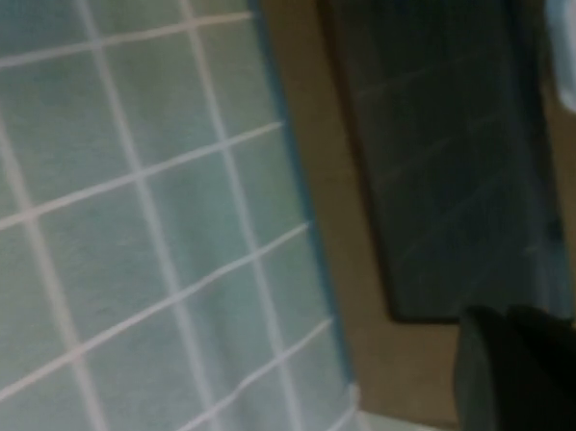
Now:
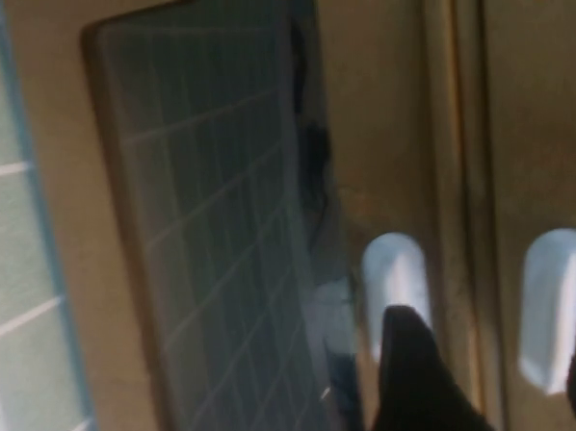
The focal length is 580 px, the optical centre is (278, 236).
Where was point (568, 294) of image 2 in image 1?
out of view
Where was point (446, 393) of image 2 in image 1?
on the gripper
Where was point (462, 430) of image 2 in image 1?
on the gripper
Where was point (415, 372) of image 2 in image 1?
on the gripper
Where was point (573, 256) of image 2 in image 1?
out of view
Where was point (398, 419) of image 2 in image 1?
on the gripper
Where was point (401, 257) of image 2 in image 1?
out of view
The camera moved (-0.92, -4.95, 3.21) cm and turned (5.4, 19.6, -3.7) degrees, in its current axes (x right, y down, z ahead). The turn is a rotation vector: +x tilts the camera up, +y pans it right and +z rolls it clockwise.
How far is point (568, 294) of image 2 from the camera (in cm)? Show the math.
Same point in image 1: out of view, so can't triangulate
Depth by eye ≈ 11.4 cm
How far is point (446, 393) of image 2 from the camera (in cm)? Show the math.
Same point in image 1: it moves with the camera, so can't triangulate
Depth by eye ≈ 8.1 cm
